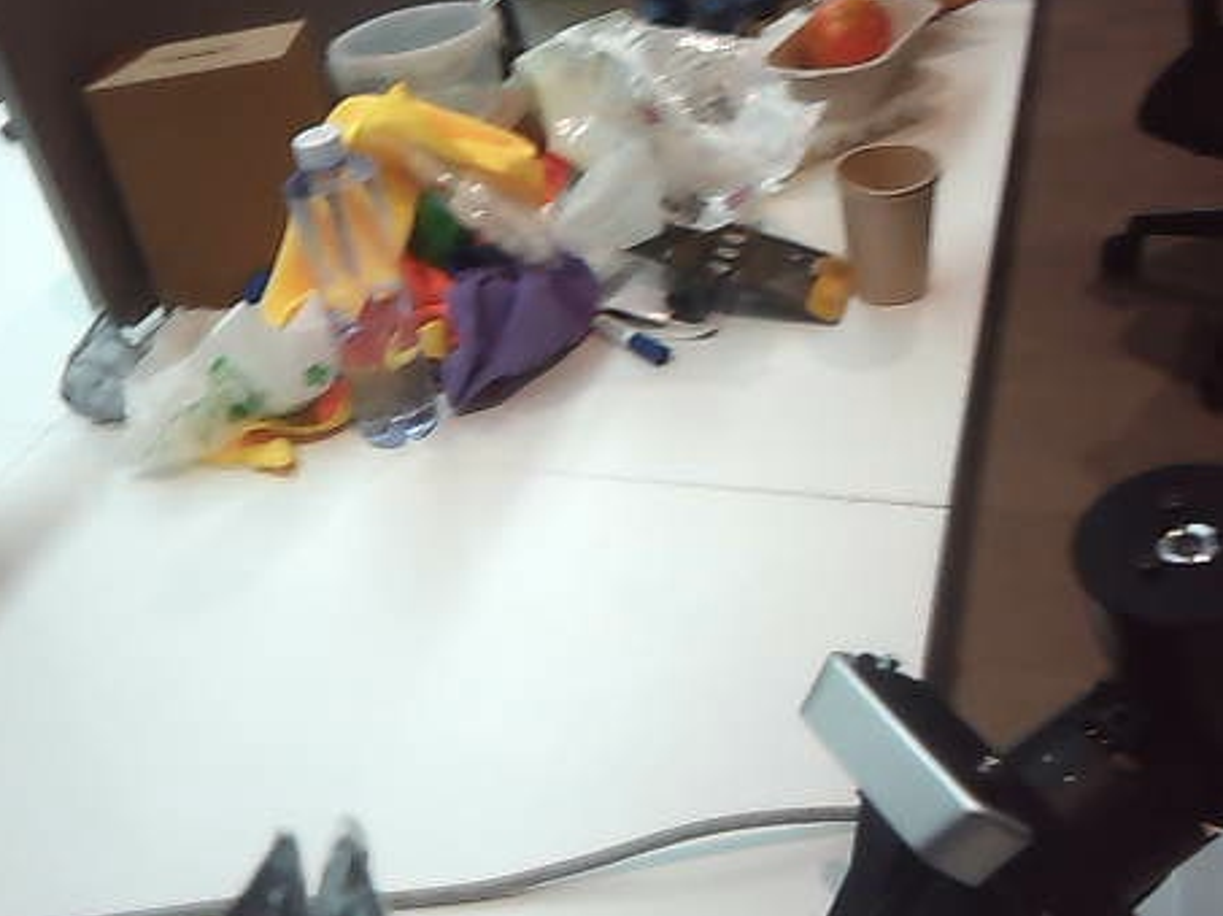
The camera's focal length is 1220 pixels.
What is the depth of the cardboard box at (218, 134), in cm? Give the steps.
Physical span ~ 19.0 cm
Edges: (191, 39), (255, 265)
Span in the image = sqrt((255 - 191)**2 + (265 - 39)**2) = 235 px
Depth = focal length * physical span / span in the image = 1220 * 19.0 / 235 = 98.6 cm
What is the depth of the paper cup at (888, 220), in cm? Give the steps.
Physical span ~ 12.0 cm
Edges: (888, 144), (888, 306)
Span in the image = 306 - 144 = 162 px
Depth = focal length * physical span / span in the image = 1220 * 12.0 / 162 = 90.4 cm
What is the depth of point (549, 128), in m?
1.021
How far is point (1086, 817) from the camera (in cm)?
39.3
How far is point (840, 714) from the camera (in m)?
0.373
